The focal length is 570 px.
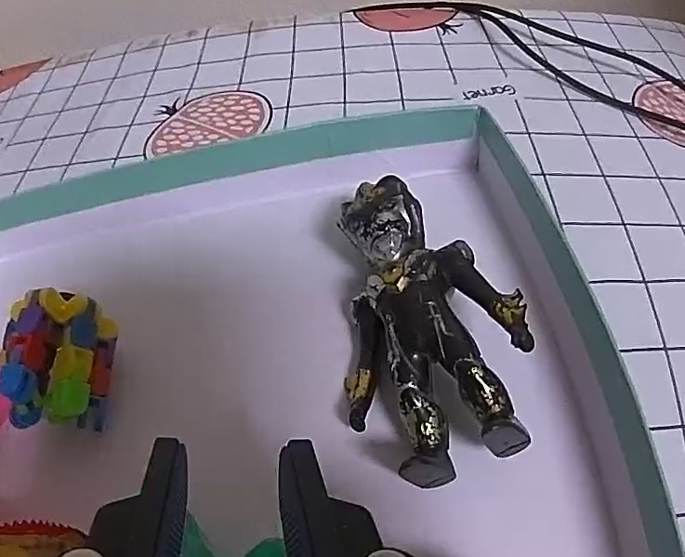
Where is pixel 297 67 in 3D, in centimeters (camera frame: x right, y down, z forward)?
(-2.2, -12.0, 31.0)

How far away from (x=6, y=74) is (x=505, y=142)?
368 millimetres

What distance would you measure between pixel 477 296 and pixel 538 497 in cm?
6.2

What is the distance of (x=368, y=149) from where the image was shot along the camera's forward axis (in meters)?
0.228

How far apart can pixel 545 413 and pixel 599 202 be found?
10.4 centimetres

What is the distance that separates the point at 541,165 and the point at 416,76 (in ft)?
0.296

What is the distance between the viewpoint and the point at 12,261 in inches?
8.99

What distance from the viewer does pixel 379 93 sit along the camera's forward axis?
11.25 inches

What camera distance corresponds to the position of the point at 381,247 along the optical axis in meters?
0.179

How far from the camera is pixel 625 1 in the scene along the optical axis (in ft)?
1.194

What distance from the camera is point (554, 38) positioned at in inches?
12.27

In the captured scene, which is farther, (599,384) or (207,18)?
(207,18)

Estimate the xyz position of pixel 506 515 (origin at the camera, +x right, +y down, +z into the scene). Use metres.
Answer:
(0.049, 0.066, 0.149)

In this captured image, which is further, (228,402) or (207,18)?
(207,18)

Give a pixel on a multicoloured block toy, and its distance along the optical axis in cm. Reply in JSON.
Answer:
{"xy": [60, 357], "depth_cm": 15.7}

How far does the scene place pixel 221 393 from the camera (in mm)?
181

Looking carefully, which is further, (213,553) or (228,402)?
(228,402)

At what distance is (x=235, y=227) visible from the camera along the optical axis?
228 mm
